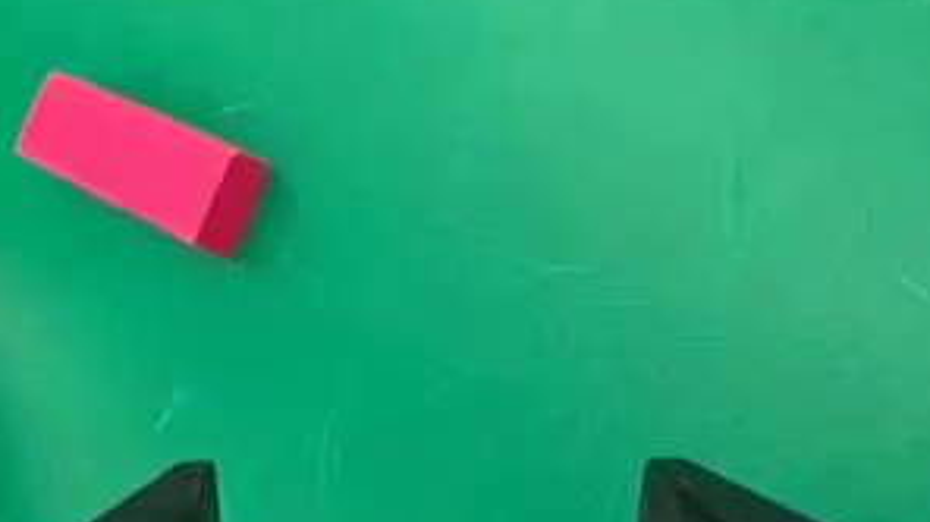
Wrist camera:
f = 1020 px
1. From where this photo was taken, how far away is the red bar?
9.4 inches
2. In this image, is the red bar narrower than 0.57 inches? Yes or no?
no
